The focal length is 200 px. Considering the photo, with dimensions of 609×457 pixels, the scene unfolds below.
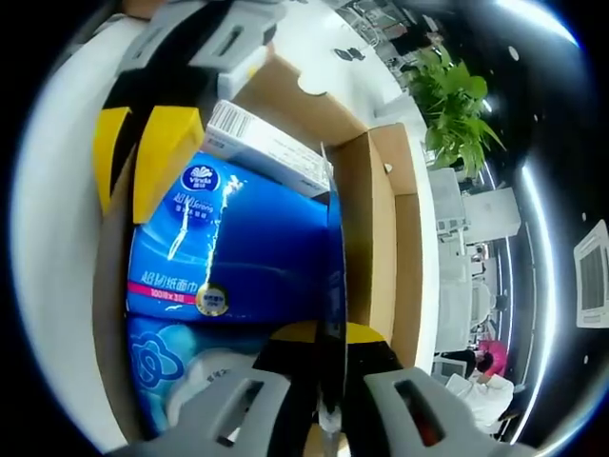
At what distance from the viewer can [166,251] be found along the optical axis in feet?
0.24

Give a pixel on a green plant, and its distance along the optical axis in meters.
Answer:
[452, 105], 0.332 meters

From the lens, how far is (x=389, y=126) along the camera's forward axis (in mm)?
178

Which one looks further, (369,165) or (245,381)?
(369,165)

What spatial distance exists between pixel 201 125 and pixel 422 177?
88.7 centimetres

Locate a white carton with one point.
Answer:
(271, 148)

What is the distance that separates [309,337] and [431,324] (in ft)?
2.33

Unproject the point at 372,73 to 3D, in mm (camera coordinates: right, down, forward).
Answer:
(227, -685, 640)

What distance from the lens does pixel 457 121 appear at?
347 mm

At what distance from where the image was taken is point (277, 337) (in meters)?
0.09

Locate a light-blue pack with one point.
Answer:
[157,357]

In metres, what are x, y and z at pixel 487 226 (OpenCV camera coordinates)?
(4.131, -0.174, 3.665)

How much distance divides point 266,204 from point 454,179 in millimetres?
1792

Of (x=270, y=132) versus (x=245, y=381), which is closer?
(x=245, y=381)

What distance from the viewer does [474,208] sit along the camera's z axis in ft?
13.01

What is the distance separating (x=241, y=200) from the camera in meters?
0.11

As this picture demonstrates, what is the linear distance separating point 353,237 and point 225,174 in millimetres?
104

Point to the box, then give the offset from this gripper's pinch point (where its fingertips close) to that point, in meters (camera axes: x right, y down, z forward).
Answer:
(373, 228), offset (0.030, -0.059, 0.024)

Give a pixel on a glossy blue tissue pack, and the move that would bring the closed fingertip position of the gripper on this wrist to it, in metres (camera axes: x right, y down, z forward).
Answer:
(238, 257), offset (-0.056, -0.042, -0.024)

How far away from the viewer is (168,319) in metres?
0.07

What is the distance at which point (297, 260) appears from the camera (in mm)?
134

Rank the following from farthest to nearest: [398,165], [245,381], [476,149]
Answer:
1. [476,149]
2. [398,165]
3. [245,381]
